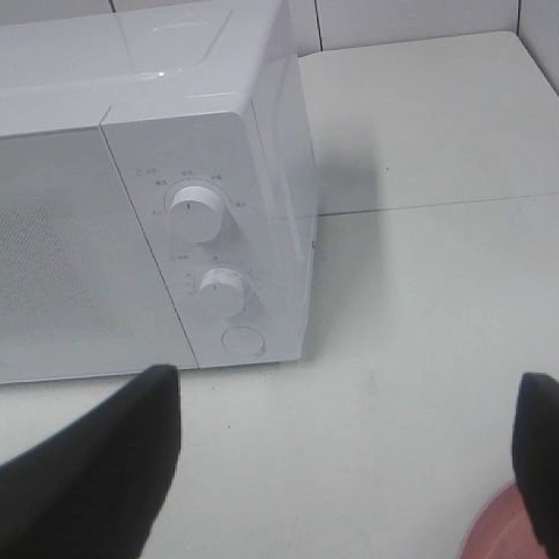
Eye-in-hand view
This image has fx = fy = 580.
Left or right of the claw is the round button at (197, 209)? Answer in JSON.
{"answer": "left"}
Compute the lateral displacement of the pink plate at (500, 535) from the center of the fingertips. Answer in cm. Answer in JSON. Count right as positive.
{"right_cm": 10.2}
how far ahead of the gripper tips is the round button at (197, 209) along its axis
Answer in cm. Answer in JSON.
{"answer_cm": 27.3}
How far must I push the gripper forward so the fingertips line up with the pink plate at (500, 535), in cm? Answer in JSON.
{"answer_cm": 19.5}
